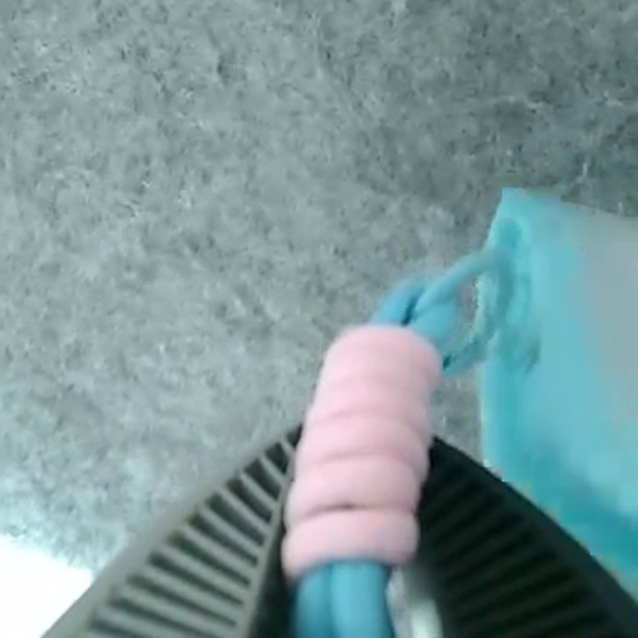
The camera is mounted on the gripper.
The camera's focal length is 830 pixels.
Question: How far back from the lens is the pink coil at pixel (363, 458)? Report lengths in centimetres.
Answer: 10.4 centimetres

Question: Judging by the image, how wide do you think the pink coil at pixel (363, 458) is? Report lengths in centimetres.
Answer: 1.7 centimetres

